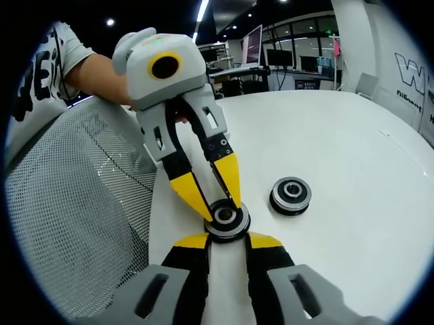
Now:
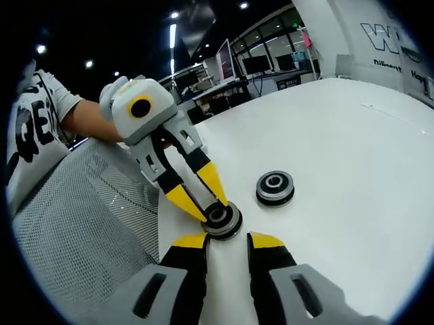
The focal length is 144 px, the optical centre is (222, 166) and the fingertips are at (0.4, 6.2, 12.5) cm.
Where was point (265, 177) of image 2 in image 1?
[284, 181]
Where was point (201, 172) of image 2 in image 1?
[219, 164]
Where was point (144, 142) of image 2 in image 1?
[155, 110]
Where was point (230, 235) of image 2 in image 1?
[235, 239]
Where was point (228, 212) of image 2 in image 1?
[237, 215]
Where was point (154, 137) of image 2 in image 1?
[169, 107]
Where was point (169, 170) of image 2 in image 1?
[179, 152]
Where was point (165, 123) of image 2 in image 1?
[186, 94]
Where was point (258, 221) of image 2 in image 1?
[266, 228]
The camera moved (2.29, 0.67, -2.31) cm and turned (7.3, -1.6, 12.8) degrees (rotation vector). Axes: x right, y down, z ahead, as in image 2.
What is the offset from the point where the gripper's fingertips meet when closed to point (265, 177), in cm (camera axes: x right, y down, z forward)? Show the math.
Match in image 1: (284, 181)
Lens distortion: too large to triangulate
Depth by eye ~ 16.0 cm
Right of the camera = (x - centre x) * depth / focal length = (265 - 222) * 16.0 / 144 = 4.8 cm
Down from the camera = (y - centre y) * depth / focal length = (177 - 166) * 16.0 / 144 = 1.2 cm
Offset = (right, down, depth) - fingertips = (4.8, 1.2, 16.0) - (0.4, 6.2, 12.5) = (4.4, -5.0, 3.5) cm
Between the fingers? no
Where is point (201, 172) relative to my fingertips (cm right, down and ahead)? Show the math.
Match in image 1: (219, 164)
Lens distortion: small
With the camera's turn undone = (219, 164) rotated by (-7.3, 1.6, -12.8) degrees = (225, 183)
Shift in x = 225 - 201 = 24 px
Pixels from centre = 225 - 222 = 3 px
Depth = (focal length * move right - pixels from centre * move ahead) / shift = (144 * 2.29 - 3 * (-2.31)) / 24 = (329.76 - (-6.93)) / 24 = 336.69 / 24 = 14.0 cm
Right of the camera = (x - centre x) * depth / focal length = (201 - 222) * 14.0 / 144 = -2.0 cm
Down from the camera = (y - centre y) * depth / focal length = (172 - 166) * 14.0 / 144 = 0.6 cm
Offset = (right, down, depth) - fingertips = (-2.0, 0.6, 14.0) - (0.4, 6.2, 12.5) = (-2.4, -5.6, 1.5) cm
Between the fingers? no
